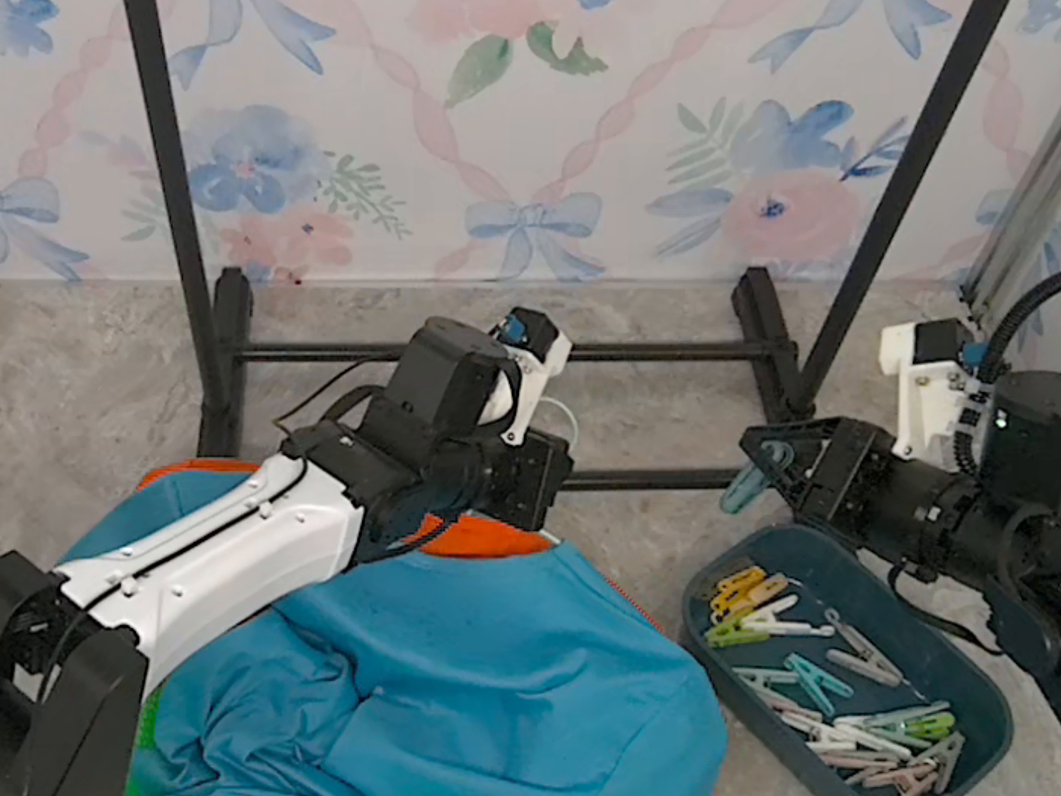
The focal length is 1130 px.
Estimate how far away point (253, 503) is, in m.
0.599
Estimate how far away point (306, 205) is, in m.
1.192
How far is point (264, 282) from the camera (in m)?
1.269
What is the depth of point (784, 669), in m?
0.951
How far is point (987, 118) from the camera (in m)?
1.106
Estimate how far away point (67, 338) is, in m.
1.195
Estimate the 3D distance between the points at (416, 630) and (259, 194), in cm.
55.1
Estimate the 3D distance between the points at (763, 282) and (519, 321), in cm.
52.9
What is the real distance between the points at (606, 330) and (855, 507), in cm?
56.0
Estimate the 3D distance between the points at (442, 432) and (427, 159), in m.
0.527
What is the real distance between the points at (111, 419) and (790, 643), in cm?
66.7
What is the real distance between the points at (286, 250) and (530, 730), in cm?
62.7
